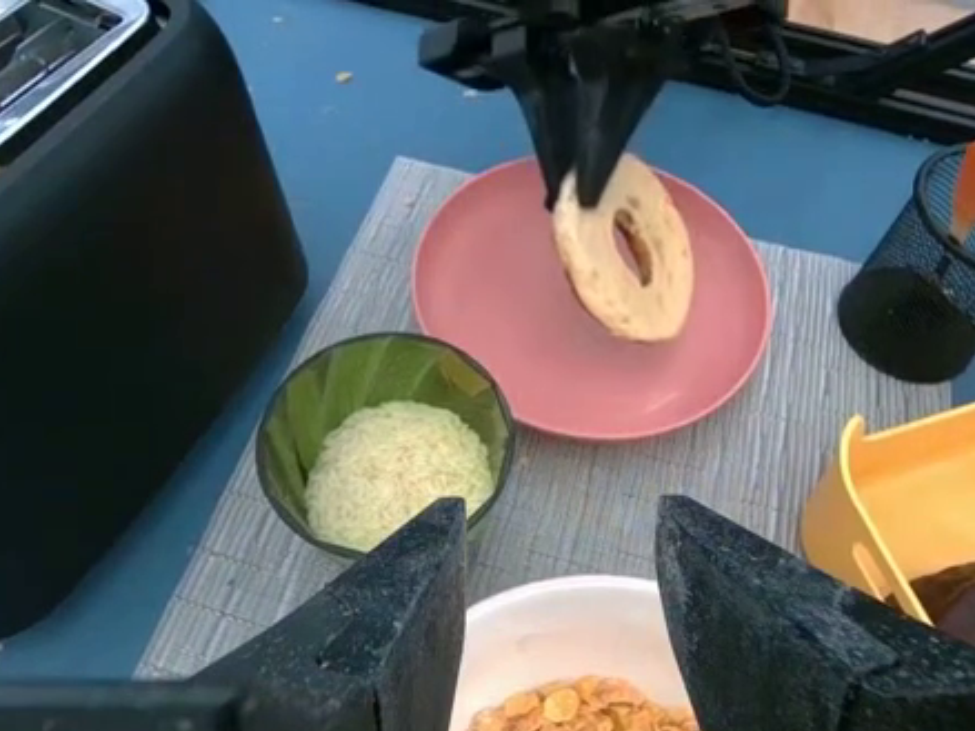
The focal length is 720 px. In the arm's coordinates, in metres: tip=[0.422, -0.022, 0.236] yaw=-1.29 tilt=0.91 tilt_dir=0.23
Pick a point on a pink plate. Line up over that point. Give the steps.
Pink plate: pixel (596, 387)
Spot straight below the gripper: (499, 729)
Gap right in the image ~ 0.052 m
Gap up in the image ~ 0.176 m
Image right, in the arm's axes = (cos(yaw), sin(yaw)) = (cos(-1.29), sin(-1.29)) = (0.277, -0.961)
Image up, in the arm's axes = (-sin(yaw), cos(yaw)) = (0.961, 0.277)
Move = gap right * image right + gap up * image up = 0.052 * (0.277, -0.961) + 0.176 * (0.961, 0.277) = (0.184, -0.001) m
Goal = tip + move = (0.422, -0.022) + (0.184, -0.001) = (0.606, -0.023) m
Length of the move = sqrt(0.184**2 + (-0.001)**2) = 0.184 m
Lined up already (within 0.02 m)? 0.184 >= 0.02, so no
